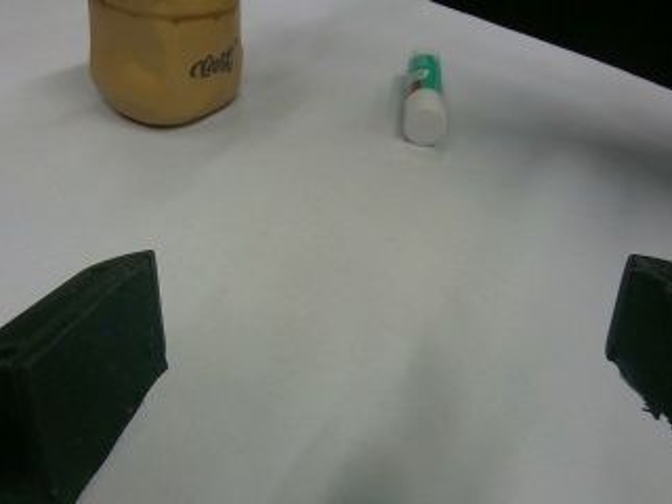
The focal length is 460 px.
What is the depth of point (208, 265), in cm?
19.3
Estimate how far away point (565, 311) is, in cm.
20.9
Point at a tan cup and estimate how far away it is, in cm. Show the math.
Location: (166, 53)
Edge pixels: (91, 63), (240, 63)
Size in the image = 240 - 91 = 149 px
Real size ≈ 7.8 cm
Distance = focal length · real size / size in the image = 460 · 7.8 / 149 = 24.1 cm
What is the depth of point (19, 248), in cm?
18.3
